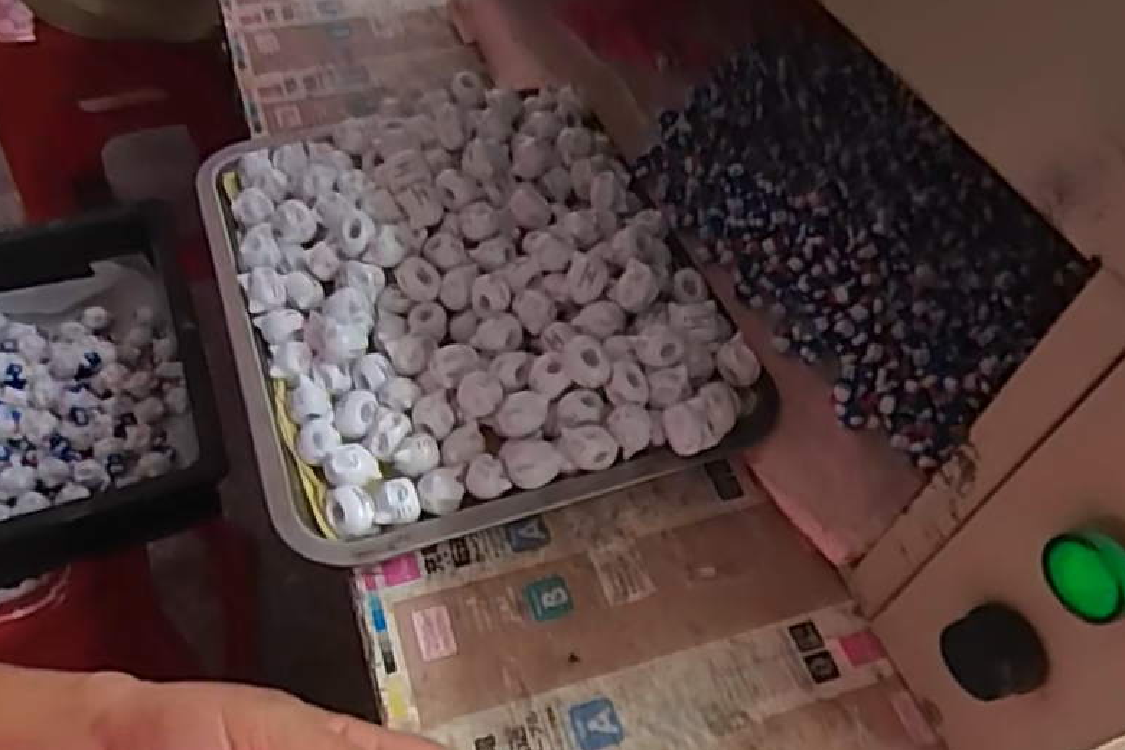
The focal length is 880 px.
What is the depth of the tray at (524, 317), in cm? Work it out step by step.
Edges: (264, 493), (749, 342)
True span ≈ 28.4 cm
Span in pixels = √((749 − 264)² + (493 − 342)²) = 508 px
Depth = focal length × true span ÷ span in pixels = 880 × 28.4 ÷ 508 = 49.2 cm
